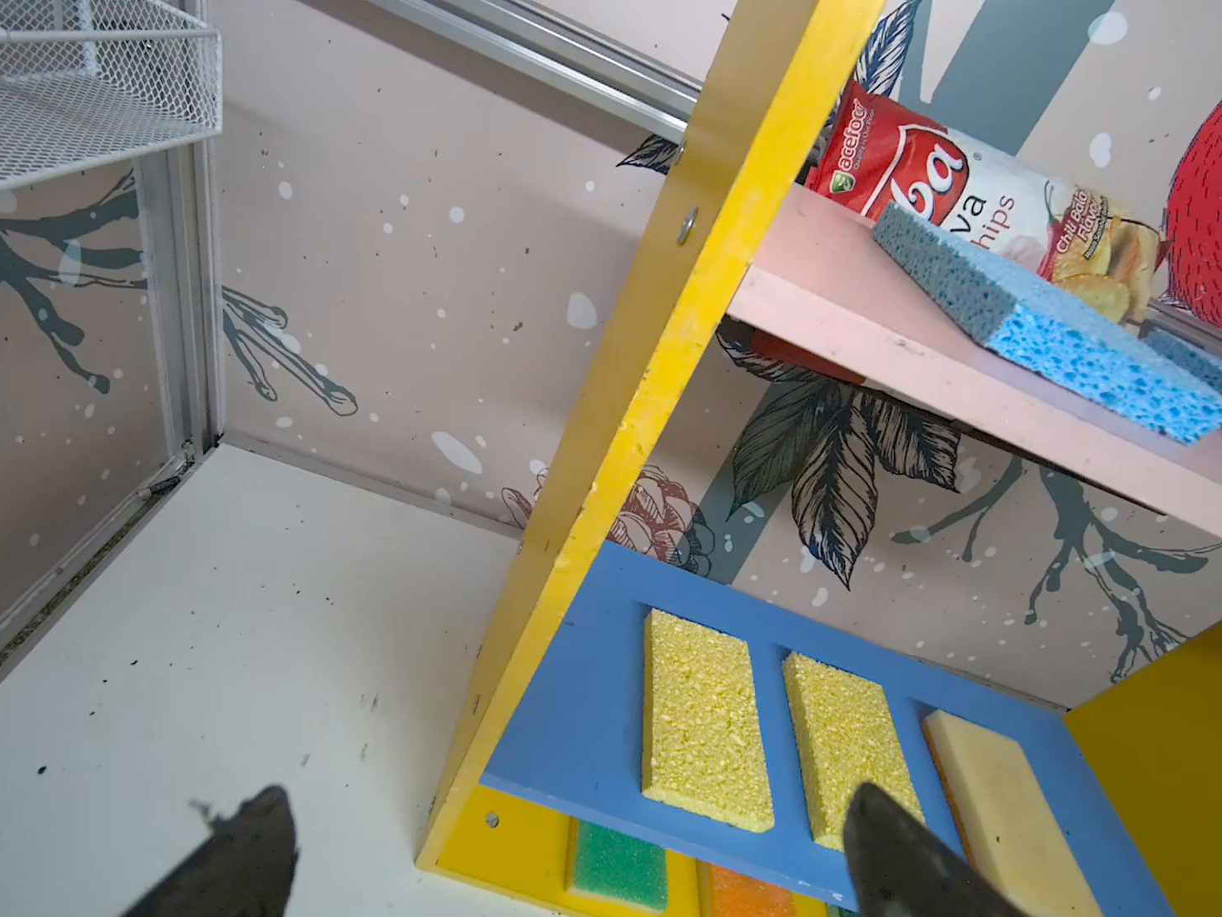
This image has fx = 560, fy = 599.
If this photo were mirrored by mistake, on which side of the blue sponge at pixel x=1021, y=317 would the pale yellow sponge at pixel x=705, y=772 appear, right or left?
right
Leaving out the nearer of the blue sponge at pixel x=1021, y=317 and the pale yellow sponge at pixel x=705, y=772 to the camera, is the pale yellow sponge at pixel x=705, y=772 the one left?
yes
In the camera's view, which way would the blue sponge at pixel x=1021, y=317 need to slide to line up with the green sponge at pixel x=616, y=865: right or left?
left
